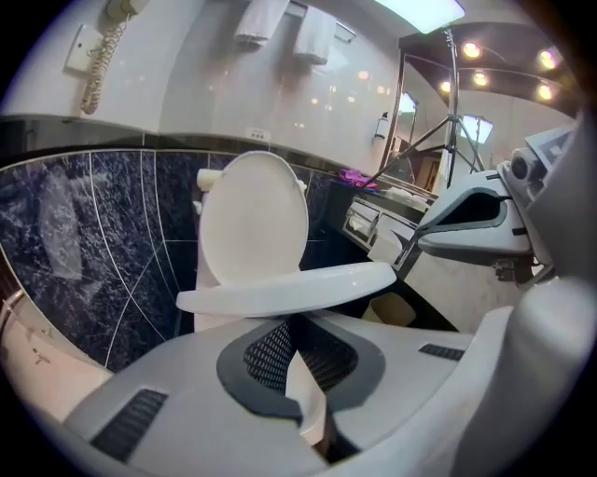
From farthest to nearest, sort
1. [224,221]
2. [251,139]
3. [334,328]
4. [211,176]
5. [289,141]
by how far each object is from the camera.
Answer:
[289,141], [251,139], [211,176], [224,221], [334,328]

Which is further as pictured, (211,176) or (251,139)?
(251,139)

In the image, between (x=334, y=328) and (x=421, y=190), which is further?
(x=421, y=190)

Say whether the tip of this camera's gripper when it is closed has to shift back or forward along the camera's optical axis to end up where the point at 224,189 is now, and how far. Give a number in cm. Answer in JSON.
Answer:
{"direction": "forward", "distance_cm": 25.9}

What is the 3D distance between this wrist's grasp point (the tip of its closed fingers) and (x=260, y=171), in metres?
0.401

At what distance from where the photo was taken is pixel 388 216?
0.437 m

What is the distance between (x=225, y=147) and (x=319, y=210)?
0.548 meters

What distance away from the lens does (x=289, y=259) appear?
1.686ft

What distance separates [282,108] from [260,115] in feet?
0.311

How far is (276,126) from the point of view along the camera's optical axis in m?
0.492

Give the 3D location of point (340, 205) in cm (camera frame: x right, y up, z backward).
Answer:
(22.0, 15.3, -65.6)

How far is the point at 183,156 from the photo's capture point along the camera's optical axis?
41.8 cm

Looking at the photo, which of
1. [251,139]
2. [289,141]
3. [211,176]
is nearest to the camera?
[211,176]

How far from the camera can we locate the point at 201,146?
429 mm

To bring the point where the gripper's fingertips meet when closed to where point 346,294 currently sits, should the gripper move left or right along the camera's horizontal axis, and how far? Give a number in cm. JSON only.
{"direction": "right", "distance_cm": 2.7}

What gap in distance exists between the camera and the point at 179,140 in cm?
38.1

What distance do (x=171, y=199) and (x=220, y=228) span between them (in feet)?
1.104

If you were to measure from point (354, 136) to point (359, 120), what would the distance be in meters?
0.098

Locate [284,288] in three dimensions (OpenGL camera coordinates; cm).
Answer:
(-0.7, -3.1, -8.1)

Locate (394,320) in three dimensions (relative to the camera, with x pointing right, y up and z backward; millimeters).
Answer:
(584, -495, -666)

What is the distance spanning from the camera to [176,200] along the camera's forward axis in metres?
0.485

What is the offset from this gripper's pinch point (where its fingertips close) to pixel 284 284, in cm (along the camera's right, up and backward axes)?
(-1.4, 2.5, 2.8)

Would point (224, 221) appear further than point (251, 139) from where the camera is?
No

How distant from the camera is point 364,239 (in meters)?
0.534

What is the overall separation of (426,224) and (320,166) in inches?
25.30

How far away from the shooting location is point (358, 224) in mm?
532

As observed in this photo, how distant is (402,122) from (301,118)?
742 mm
